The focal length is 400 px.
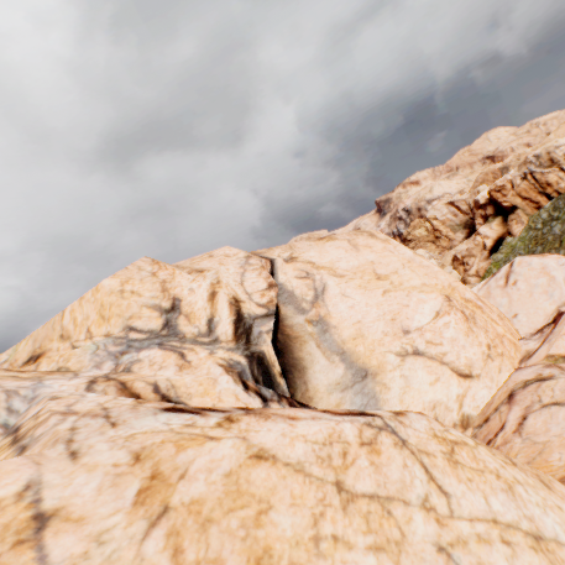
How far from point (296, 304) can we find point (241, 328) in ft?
10.7

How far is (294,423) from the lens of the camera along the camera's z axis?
551 cm

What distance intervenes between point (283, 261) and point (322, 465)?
9.68 m

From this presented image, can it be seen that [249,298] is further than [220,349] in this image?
Yes

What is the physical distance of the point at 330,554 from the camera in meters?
3.74

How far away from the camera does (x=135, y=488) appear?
153 inches

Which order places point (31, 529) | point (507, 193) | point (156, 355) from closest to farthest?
point (31, 529) < point (156, 355) < point (507, 193)

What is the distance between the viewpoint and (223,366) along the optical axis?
27.4 ft

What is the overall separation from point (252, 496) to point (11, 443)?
10.5 feet

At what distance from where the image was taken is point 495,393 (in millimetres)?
10311

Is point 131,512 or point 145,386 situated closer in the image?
point 131,512

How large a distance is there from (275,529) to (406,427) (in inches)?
117

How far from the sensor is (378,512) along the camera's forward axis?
430 cm

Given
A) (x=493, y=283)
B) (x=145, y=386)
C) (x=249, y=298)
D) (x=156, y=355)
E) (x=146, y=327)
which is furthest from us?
(x=493, y=283)

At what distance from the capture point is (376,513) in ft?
14.0

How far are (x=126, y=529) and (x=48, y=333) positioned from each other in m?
7.95

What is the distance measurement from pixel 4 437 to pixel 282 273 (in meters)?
9.23

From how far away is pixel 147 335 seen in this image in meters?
9.09

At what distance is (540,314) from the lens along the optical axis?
13.7 m

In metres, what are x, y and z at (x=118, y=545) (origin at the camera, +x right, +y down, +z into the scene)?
(-1.34, 2.18, 3.30)

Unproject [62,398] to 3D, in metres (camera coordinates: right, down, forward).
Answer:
(-3.14, 1.69, 5.94)

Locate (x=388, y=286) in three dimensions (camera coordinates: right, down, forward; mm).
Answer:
(3763, 161, 13603)

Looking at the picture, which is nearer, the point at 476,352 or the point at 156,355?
the point at 156,355
